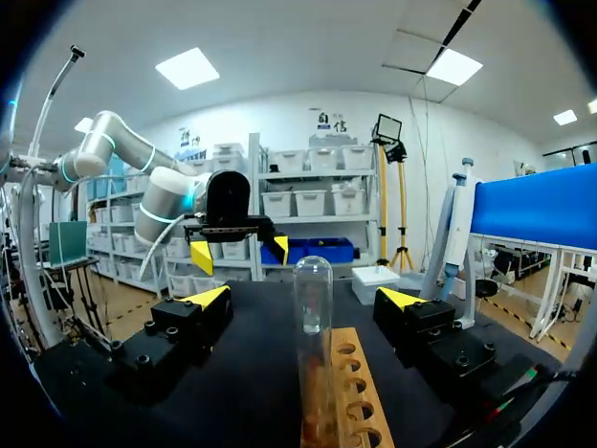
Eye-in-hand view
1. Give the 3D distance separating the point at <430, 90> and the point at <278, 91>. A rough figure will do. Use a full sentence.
The distance from the point at <430, 90> to the point at <278, 91> is 2.1 metres.
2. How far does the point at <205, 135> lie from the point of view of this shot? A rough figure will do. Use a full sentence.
The depth of the point at <205, 135> is 2.4 metres.
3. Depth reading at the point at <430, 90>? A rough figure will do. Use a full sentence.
The distance between the lens and the point at <430, 90> is 1.9 metres.
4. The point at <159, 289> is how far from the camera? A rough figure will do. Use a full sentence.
The camera is separated from the point at <159, 289> by 2.0 metres.
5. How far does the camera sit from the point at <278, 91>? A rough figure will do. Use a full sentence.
The z-distance from the camera to the point at <278, 91> is 2.2 metres.
